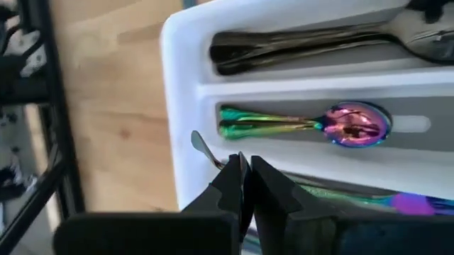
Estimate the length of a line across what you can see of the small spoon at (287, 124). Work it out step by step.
Physical span ~ 13.6 cm
Edge pixels: (219, 124), (391, 124)
Span in the image = 391 - 219 = 172 px
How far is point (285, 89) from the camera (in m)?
0.182
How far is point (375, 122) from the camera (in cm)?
14.7
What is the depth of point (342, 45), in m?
0.157
